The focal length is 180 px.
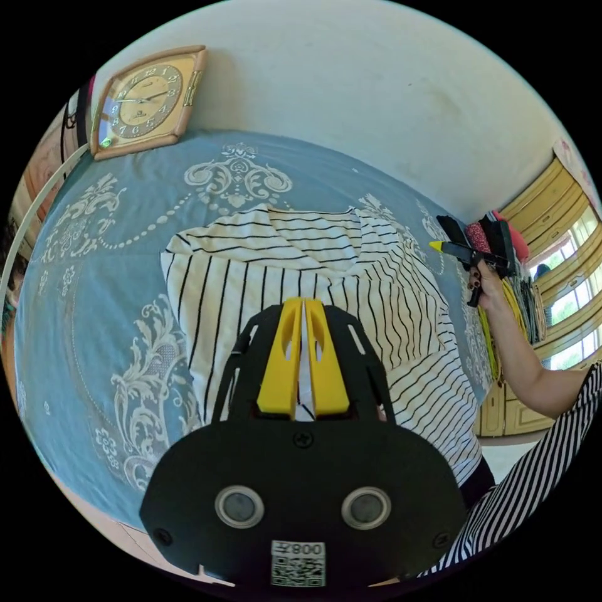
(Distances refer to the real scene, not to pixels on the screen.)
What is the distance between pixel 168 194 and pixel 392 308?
46.6 cm

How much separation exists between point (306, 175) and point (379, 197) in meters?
0.248

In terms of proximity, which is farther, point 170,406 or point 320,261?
point 320,261

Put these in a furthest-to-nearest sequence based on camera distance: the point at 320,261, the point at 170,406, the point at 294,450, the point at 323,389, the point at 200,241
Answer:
the point at 320,261 → the point at 200,241 → the point at 170,406 → the point at 323,389 → the point at 294,450

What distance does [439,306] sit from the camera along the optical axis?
33.3cm

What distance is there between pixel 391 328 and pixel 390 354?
0.141 feet

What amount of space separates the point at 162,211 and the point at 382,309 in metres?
0.416

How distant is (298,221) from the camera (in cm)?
30.2

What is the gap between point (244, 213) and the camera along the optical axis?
259 millimetres

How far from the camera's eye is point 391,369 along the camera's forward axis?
0.800ft

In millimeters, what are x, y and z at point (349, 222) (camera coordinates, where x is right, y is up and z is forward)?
(103, 184, 356)

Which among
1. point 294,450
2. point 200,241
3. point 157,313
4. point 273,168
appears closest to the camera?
point 294,450

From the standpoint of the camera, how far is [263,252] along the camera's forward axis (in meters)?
0.250

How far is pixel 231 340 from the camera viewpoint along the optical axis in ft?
0.606

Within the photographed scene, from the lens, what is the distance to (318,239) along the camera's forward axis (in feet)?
0.995

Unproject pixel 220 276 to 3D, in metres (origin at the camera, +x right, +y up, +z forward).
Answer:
(-0.105, 0.037, 0.207)

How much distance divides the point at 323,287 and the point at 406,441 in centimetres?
22.0

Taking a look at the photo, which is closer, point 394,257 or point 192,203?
point 192,203

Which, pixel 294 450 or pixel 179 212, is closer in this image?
pixel 294 450

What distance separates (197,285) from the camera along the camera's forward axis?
0.187 meters

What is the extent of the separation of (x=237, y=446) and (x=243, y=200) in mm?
350

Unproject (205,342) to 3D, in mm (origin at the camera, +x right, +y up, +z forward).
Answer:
(-105, -40, 170)

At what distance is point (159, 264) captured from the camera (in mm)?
192
